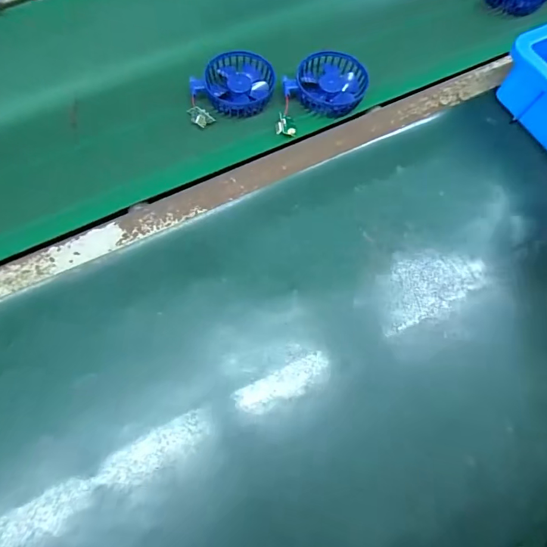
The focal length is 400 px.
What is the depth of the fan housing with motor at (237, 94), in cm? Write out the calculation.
Edges: (188, 86), (275, 86)
Actual size ≈ 11.0 cm
Size in pixels = 275 − 188 = 87 px
Distance = focal length × actual size ÷ size in pixels = 400 × 11.0 ÷ 87 = 50.6 cm
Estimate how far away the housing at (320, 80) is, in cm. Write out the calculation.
Edges: (282, 83), (369, 83)
Actual size ≈ 11.2 cm
Size in pixels = 369 − 282 = 87 px
Distance = focal length × actual size ÷ size in pixels = 400 × 11.2 ÷ 87 = 51.5 cm
